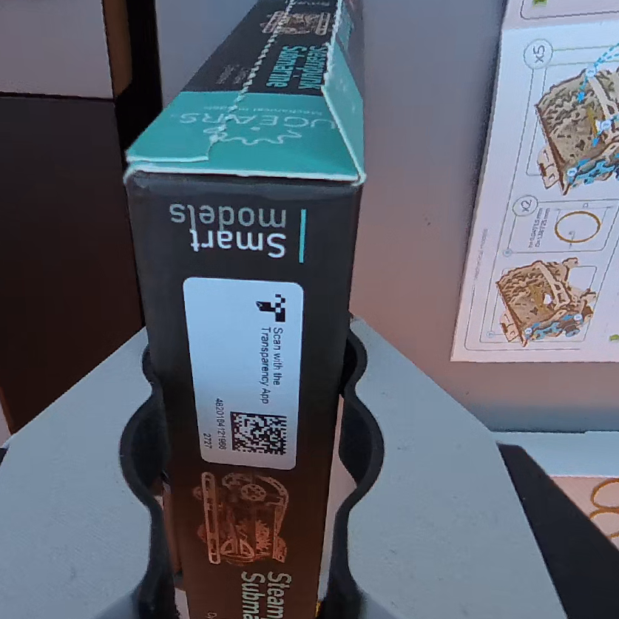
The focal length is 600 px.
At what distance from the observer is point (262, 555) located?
0.133 metres

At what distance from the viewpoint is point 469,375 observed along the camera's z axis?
0.325 metres

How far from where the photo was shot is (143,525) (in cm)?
7.5

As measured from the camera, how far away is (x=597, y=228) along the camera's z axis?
27.7 cm

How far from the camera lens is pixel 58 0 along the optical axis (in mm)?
235
